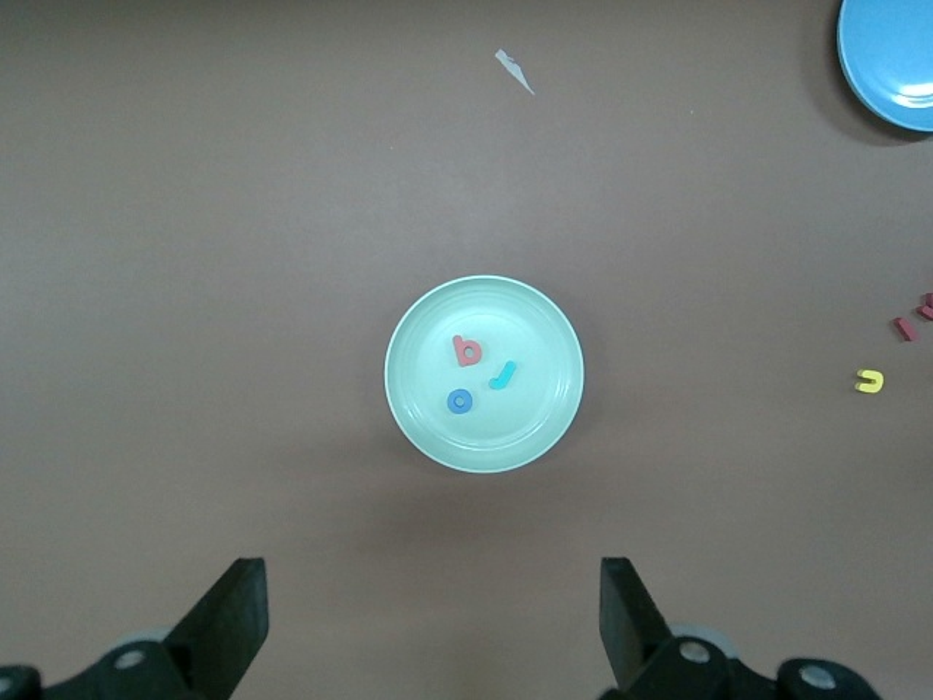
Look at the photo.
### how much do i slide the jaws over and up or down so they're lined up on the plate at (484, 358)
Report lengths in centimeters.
Right: 2.3 cm, up: 2.4 cm.

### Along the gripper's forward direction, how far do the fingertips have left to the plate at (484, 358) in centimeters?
Approx. 41.7 cm.

